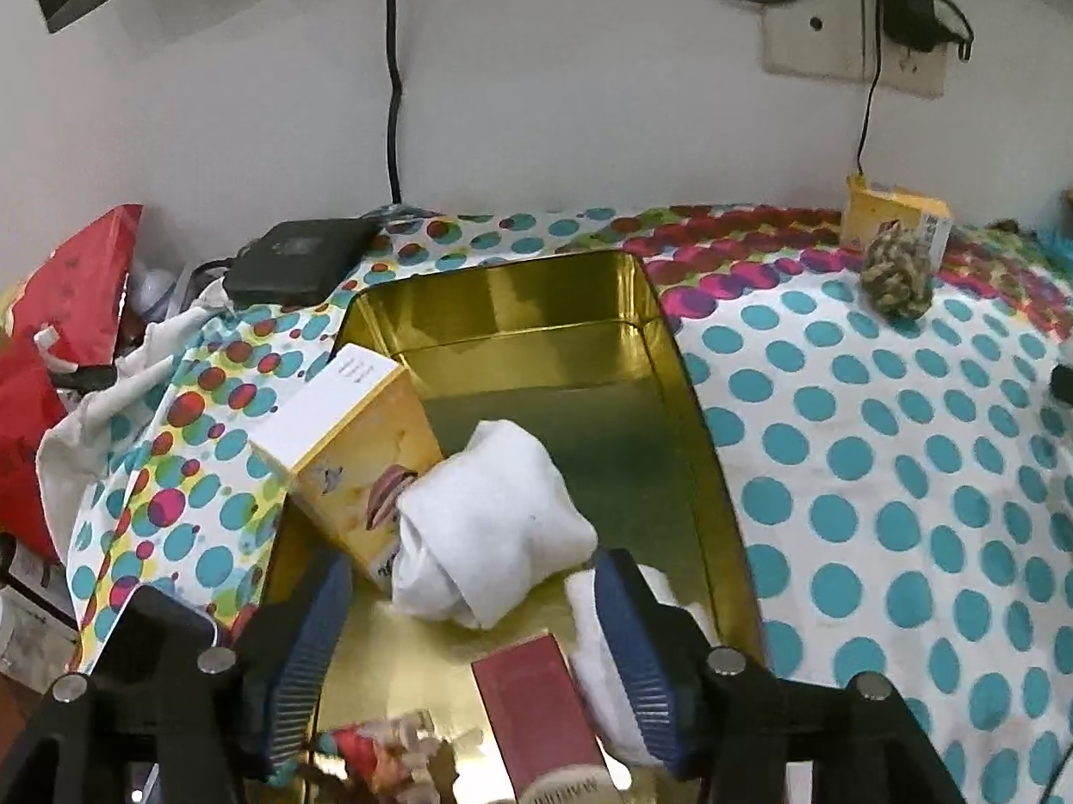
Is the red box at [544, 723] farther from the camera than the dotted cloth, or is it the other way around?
dotted cloth
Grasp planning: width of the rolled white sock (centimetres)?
6.9
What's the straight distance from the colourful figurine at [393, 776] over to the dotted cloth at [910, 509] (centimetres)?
23.8
